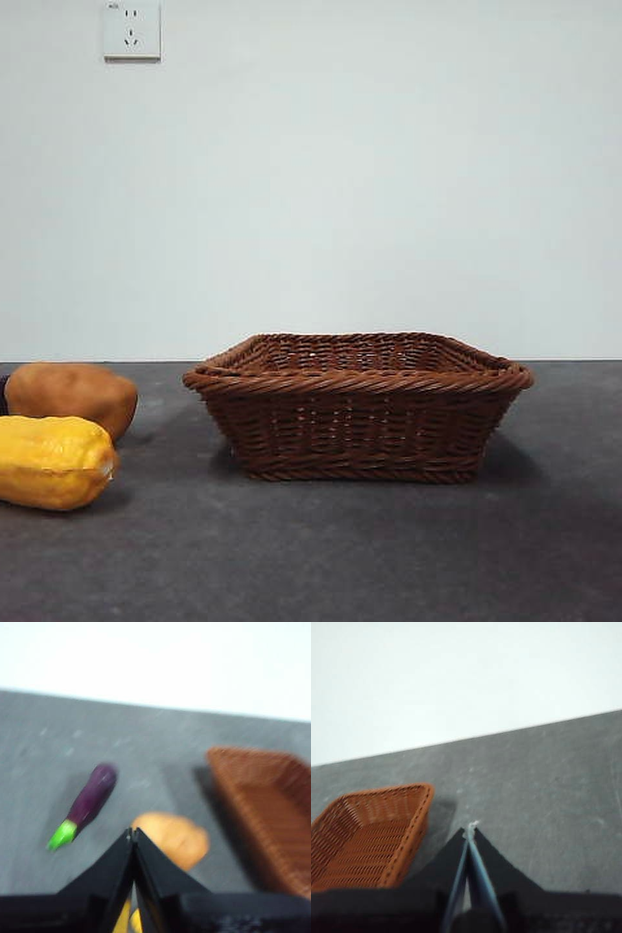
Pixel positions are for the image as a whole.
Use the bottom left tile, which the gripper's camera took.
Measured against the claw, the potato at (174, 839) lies right.
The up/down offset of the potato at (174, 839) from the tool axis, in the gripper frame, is 10.3cm down.
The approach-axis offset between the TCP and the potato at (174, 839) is 16.2cm.
